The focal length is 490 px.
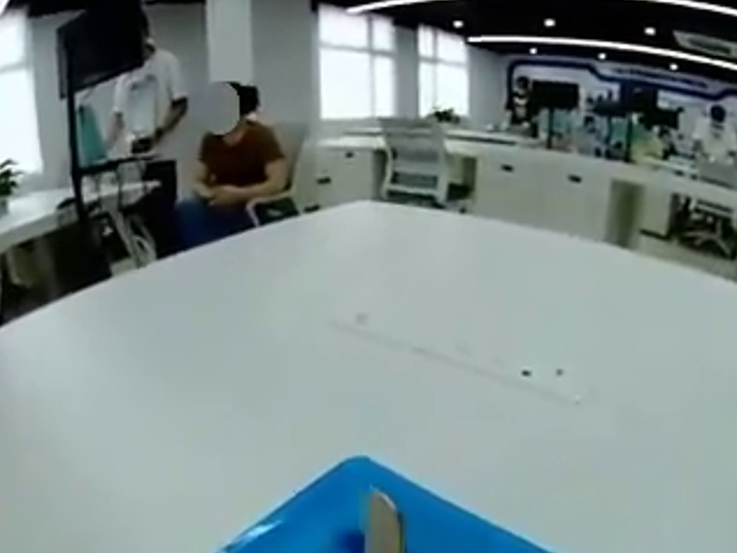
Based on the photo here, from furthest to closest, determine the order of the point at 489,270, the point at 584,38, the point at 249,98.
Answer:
1. the point at 584,38
2. the point at 249,98
3. the point at 489,270

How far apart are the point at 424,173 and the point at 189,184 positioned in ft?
4.327

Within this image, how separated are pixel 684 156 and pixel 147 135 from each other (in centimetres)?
446.6

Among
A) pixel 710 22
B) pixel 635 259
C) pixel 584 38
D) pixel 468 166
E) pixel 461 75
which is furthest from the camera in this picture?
pixel 461 75

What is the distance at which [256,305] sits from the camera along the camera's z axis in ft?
1.993

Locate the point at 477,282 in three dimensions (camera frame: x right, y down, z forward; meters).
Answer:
(0.150, 0.006, 0.666)

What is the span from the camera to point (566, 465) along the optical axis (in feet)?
1.040

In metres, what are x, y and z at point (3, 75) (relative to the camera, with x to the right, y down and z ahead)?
(-2.956, -1.857, 2.997)

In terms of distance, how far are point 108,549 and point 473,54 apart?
21.564 ft

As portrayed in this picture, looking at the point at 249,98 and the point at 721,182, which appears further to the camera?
the point at 721,182

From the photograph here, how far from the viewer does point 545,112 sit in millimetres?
4266

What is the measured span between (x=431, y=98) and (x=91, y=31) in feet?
15.494

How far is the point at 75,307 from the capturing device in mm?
650

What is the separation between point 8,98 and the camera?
3.069m

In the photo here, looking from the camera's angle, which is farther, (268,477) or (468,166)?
(468,166)

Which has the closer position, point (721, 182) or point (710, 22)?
point (721, 182)

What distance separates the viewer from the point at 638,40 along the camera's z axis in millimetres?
4360

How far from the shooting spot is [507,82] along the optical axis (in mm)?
5956

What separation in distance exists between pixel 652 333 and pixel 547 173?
6.651ft

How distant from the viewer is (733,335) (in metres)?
0.510

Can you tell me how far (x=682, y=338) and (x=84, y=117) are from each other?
2.041m

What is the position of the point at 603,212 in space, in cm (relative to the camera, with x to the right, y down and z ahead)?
(114.1, -35.6, 222.0)

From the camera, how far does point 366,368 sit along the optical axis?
1.491 ft
